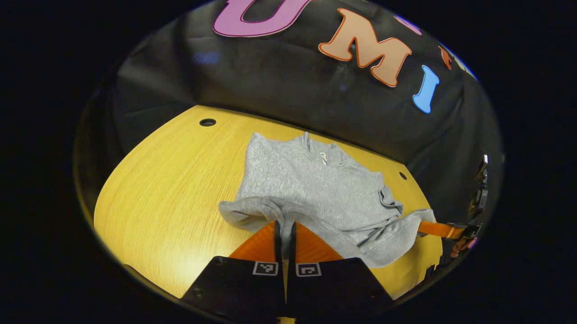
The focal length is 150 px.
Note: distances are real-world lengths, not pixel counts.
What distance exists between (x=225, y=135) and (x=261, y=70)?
0.833 ft

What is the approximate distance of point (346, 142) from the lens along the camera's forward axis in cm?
53.0

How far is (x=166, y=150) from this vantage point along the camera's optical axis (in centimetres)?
25.7

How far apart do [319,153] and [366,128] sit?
0.249 meters

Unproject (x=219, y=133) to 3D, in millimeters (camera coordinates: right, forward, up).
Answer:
(-194, 364, 104)

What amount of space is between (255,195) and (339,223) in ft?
0.483

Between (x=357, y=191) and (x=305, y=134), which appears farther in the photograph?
(x=305, y=134)

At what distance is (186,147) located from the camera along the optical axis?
11.28 inches

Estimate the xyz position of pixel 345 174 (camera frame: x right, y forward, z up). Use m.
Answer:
(0.141, 0.338, -0.024)

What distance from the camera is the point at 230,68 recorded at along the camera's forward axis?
338mm

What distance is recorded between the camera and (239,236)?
177 mm

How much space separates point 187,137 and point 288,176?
0.299 m

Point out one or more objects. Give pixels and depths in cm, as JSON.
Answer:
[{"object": "grey garment", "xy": [311, 188], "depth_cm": 26.9}]

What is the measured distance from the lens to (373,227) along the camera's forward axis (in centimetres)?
22.4

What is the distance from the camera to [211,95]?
0.420 meters

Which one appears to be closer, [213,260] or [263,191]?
[213,260]

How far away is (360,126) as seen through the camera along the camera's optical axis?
1.522 feet

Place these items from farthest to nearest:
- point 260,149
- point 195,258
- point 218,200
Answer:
point 260,149, point 218,200, point 195,258
